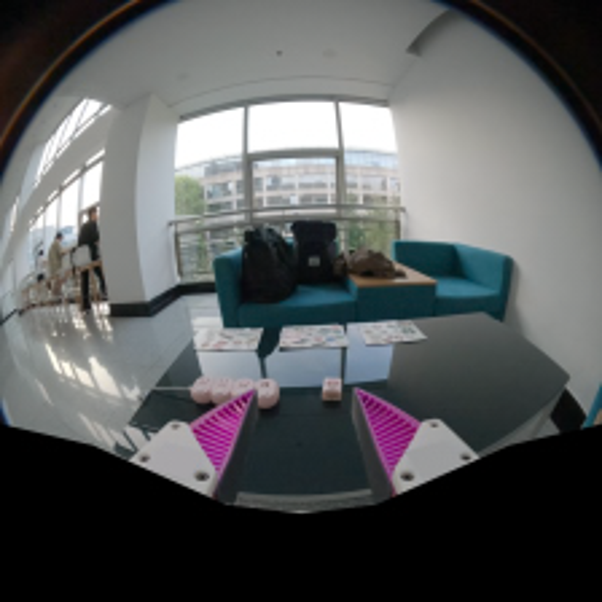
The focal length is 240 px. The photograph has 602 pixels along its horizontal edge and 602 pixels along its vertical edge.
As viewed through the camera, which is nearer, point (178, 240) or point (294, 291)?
point (294, 291)

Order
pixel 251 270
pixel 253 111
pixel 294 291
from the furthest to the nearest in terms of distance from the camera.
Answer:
pixel 253 111 > pixel 294 291 > pixel 251 270

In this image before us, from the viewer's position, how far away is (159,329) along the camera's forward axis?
6.612 feet

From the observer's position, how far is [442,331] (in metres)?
0.711

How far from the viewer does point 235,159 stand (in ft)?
9.305

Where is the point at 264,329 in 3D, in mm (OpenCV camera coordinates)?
(-131, 102, 824)

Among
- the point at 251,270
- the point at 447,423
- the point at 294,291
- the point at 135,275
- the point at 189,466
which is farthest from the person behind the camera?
the point at 135,275

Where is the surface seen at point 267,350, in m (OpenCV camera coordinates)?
(-0.101, 0.149, 0.680)

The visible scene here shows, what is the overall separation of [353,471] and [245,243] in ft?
3.337

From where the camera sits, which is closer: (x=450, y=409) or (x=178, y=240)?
(x=450, y=409)

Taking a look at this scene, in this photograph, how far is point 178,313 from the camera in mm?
2430

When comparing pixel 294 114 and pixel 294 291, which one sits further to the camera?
pixel 294 114

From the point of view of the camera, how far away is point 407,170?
8.249 feet

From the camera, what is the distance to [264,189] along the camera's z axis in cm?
300.2

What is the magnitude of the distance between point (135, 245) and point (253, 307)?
2.107m

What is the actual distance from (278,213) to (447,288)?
2429 mm

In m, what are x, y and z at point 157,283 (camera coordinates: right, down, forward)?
(-1.877, -0.218, 2.638)

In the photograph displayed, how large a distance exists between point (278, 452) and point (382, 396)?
0.831ft

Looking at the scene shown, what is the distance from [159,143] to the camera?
7.213 ft

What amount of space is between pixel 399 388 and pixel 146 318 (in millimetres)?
2741

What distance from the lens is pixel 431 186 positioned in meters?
2.045

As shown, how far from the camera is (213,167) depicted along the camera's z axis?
2.862 metres

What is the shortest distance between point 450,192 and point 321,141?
195.8 centimetres
